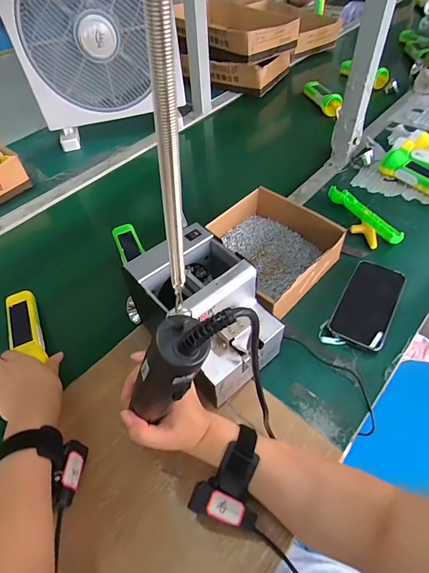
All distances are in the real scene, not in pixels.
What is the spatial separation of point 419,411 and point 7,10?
163.5 centimetres

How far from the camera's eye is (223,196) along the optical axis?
1161 millimetres

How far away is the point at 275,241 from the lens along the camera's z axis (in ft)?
2.100

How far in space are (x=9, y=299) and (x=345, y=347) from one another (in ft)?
1.767

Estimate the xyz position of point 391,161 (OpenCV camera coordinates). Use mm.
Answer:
(373, -263, 729)

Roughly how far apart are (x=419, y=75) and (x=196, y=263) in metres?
0.958

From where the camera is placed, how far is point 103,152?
2.994ft

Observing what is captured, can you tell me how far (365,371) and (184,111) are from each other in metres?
0.843

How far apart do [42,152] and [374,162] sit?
81.4 cm

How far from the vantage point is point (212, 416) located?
40.1 cm

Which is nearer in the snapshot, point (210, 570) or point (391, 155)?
point (210, 570)

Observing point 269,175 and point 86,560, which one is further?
point 269,175

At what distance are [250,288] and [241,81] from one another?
0.802 metres

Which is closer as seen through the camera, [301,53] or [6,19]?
[6,19]

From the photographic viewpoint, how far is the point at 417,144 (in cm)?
75.7

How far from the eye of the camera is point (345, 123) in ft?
2.405

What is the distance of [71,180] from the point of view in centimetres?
81.8

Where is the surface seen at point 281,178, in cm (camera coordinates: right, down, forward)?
(18.2, -29.4, 94.6)

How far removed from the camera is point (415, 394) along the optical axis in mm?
1233

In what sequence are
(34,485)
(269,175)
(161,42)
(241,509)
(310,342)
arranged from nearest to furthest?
(161,42)
(34,485)
(241,509)
(310,342)
(269,175)

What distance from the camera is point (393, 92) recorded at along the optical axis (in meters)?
0.970

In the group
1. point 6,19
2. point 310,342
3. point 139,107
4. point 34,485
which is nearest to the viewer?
point 34,485

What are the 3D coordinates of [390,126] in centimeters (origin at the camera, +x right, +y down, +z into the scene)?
(44.6, -40.5, 88.0)
